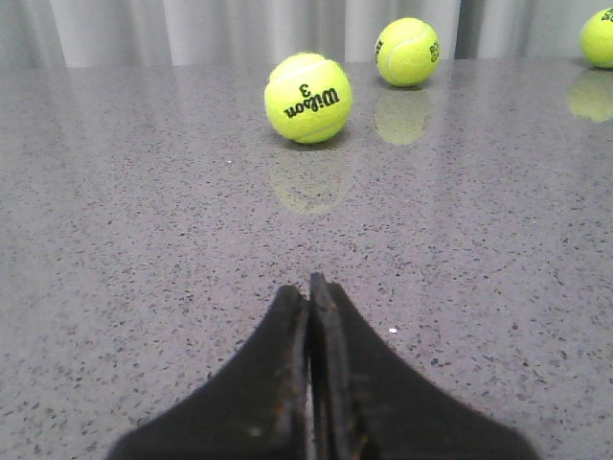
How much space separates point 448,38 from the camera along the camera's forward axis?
0.583 meters

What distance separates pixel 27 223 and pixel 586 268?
0.291 metres

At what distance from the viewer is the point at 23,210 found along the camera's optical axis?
283 millimetres

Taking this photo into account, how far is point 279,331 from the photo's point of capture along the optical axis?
88 mm

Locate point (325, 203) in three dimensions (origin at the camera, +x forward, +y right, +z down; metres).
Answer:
(0.278, 0.011, -0.004)

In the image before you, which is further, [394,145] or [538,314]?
[394,145]

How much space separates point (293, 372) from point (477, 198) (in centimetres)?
23.1

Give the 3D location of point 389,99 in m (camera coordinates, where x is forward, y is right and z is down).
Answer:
(0.455, 0.079, -0.107)

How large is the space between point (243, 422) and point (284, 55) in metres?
0.572

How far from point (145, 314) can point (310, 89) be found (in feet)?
0.593

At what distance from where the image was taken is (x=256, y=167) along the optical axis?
0.325 meters

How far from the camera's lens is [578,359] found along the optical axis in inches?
6.81

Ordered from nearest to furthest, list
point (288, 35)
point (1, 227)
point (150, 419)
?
point (150, 419), point (1, 227), point (288, 35)

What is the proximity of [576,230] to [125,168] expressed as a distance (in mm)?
282

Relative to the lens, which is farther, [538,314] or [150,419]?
[538,314]

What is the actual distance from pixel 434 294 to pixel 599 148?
0.219m

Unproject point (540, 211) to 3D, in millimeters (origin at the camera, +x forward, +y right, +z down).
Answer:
(264, 129, 0)

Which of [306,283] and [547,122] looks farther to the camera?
[547,122]

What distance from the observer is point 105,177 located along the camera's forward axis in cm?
31.8

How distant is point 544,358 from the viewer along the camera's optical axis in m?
0.173

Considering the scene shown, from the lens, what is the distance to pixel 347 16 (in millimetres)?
570

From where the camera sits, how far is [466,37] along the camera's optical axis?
60.1cm

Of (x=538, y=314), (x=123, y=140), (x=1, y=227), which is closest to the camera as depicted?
(x=538, y=314)
